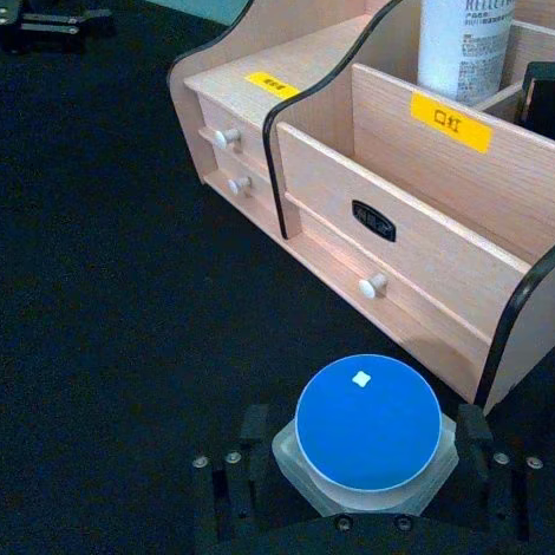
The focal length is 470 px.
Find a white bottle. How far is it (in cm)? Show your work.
Position in the image: (464, 20)
Opposite edges: (421, 42), (506, 47)
Size in the image = sqrt((506 - 421)^2 + (47 - 42)^2) = 85 px
Real size ≈ 4.2 cm
Depth = focal length * real size / size in the image = 470 * 4.2 / 85 = 23.2 cm
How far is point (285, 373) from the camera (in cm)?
25.2
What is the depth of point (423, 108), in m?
0.241
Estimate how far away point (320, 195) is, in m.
0.255
